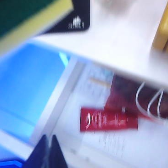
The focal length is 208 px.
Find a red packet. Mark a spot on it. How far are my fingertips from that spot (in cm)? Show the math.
Where the fingertips would meet: at (48, 138), depth: about 9.6 cm
Red packet: at (109, 119), depth: about 44.4 cm
Ahead = object depth - fingertip depth = 44.4 - 9.6 = 34.8 cm
Right of the fingertips: about 9.5 cm
Down from the fingertips: about 9.6 cm
Distance = sqrt(ahead^2 + right^2 + down^2) = sqrt(34.8^2 + 9.5^2 + 9.6^2) = 37.3 cm
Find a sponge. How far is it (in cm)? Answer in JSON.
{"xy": [20, 12], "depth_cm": 20.5}
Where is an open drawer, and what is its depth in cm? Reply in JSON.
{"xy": [59, 99], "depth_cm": 45.0}
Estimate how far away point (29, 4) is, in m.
0.209
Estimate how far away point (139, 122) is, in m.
0.452
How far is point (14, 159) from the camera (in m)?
1.025
